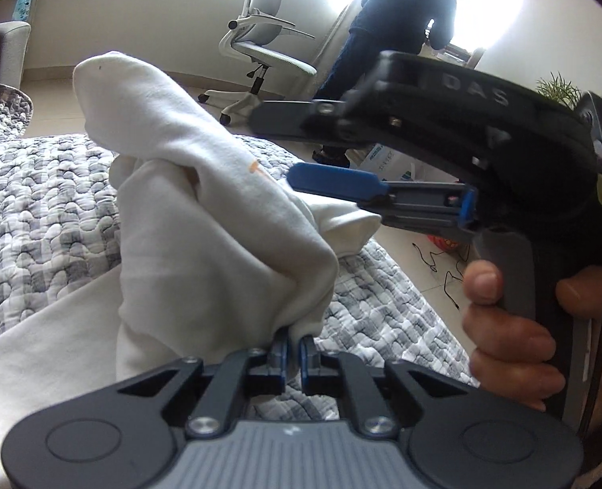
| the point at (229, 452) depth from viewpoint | 48 mm |
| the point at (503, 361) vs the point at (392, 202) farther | the point at (392, 202) |
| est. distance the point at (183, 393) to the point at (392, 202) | 141 mm |
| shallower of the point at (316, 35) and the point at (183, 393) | the point at (183, 393) |
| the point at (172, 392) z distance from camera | 66 mm |
